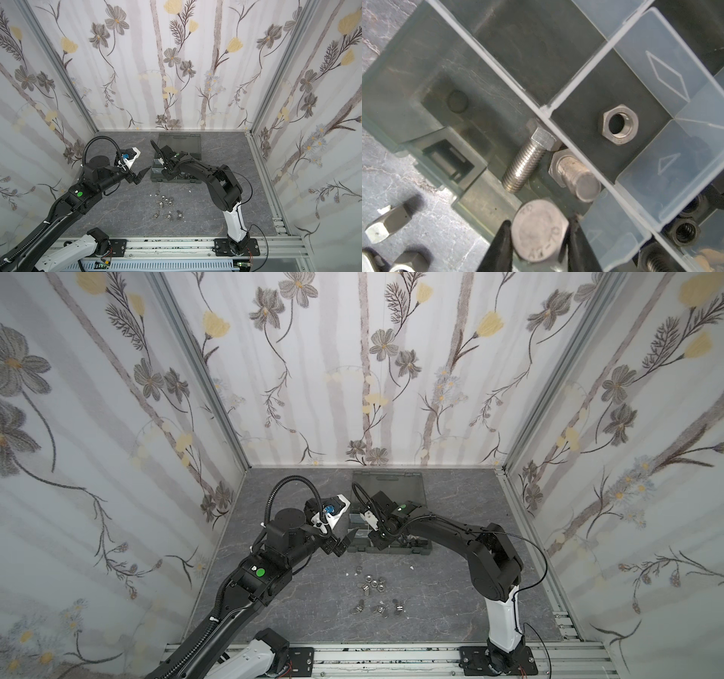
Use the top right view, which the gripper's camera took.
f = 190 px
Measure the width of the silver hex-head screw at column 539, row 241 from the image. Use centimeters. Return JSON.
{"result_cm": 2.2}
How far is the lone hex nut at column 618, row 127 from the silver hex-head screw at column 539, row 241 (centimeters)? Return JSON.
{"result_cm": 9.4}
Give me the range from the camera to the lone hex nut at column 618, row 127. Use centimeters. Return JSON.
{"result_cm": 14.0}
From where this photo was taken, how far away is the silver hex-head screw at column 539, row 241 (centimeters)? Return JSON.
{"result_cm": 7.8}
